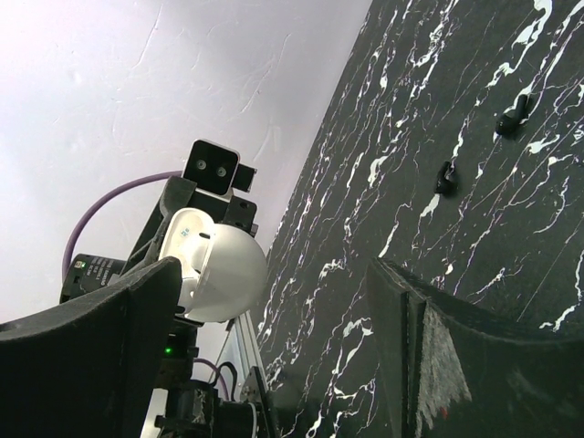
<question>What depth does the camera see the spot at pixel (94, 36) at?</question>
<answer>569 millimeters</answer>
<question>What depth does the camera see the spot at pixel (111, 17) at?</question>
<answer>567 millimeters</answer>
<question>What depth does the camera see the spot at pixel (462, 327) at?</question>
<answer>74 millimeters</answer>
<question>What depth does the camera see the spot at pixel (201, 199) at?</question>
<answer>284 millimeters</answer>
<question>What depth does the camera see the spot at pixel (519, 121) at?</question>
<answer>270 millimeters</answer>
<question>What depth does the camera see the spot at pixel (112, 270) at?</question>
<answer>302 millimeters</answer>
